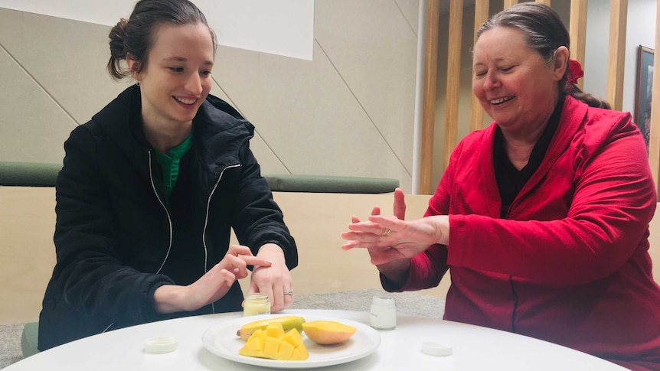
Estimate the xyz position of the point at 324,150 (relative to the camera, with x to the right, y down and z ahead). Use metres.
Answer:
(-0.04, -0.26, 3.89)

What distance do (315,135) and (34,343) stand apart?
2.55m

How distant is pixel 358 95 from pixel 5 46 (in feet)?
7.64

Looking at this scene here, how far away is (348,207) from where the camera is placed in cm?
342

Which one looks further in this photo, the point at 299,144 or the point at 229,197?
the point at 299,144

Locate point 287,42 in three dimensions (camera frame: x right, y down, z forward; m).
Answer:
(-0.30, -1.01, 3.68)

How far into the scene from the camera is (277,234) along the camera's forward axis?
55.1 inches

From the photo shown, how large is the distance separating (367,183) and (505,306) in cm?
235

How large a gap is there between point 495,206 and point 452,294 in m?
0.28

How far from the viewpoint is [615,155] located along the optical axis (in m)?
1.19

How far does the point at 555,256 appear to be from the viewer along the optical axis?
3.49 ft

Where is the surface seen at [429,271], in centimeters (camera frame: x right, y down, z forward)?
(26, 23, 138)

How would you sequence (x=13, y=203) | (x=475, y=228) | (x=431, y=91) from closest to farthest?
1. (x=475, y=228)
2. (x=13, y=203)
3. (x=431, y=91)

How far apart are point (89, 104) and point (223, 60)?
876mm

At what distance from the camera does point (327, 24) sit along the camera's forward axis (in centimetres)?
385

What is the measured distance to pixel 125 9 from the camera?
3.10 metres

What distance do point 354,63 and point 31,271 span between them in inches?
102

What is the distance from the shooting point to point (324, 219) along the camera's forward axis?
10.9 feet

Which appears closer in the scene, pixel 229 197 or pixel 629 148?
pixel 629 148

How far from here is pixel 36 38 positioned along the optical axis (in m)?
2.86

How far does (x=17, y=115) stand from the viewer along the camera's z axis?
282cm

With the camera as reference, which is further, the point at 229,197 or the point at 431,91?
the point at 431,91

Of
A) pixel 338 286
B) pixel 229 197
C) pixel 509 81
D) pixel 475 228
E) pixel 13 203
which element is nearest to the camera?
pixel 475 228
